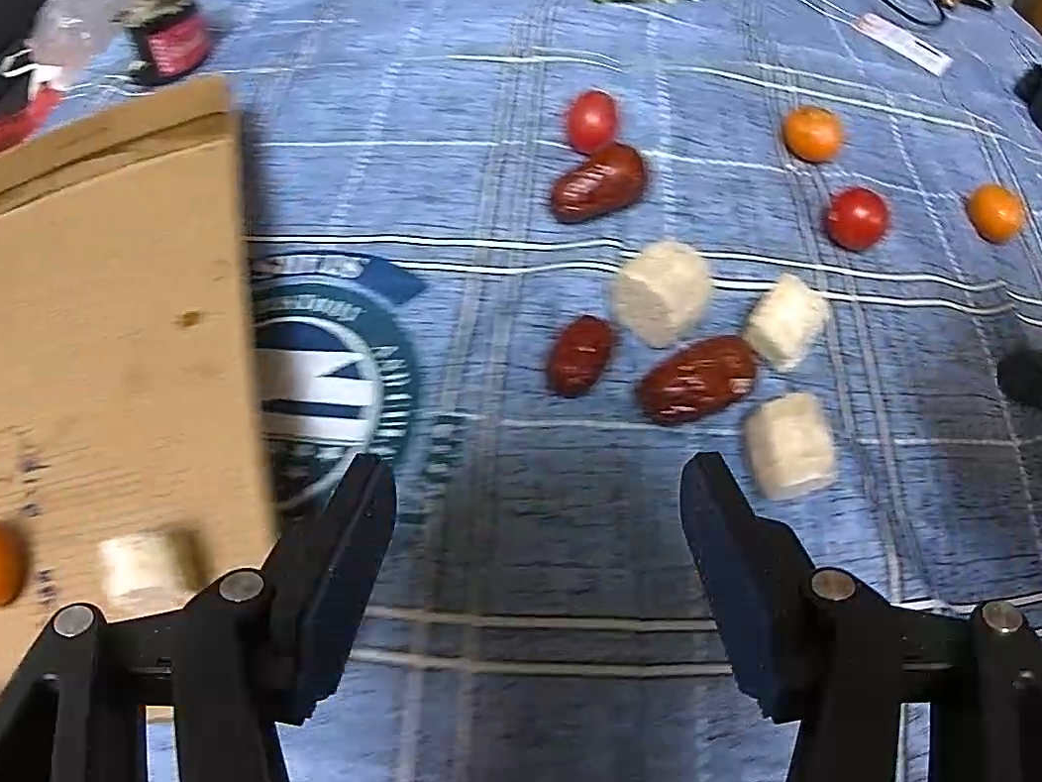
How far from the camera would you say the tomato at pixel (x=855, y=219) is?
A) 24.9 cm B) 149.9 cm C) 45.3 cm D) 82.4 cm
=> A)
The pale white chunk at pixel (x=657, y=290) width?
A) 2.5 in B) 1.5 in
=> B)
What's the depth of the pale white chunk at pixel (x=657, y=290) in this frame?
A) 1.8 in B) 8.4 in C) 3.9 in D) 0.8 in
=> B)
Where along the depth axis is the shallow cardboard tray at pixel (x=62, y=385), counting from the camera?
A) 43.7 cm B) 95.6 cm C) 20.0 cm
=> C)
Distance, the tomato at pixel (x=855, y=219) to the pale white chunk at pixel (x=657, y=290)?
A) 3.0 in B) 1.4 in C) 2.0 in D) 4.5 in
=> D)
